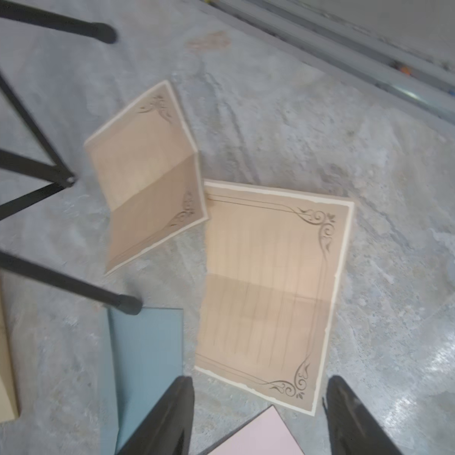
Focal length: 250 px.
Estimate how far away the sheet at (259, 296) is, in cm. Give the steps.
Real size: about 12.9 cm
Opposite edges: (205, 289), (333, 307)
Size in pixels = sqrt((333 - 205)^2 + (307 - 289)^2) = 129 px
Depth = focal length * real size / size in pixels = 250 * 12.9 / 129 = 25.0 cm
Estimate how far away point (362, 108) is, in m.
0.237
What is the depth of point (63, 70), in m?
0.352
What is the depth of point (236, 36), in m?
0.280
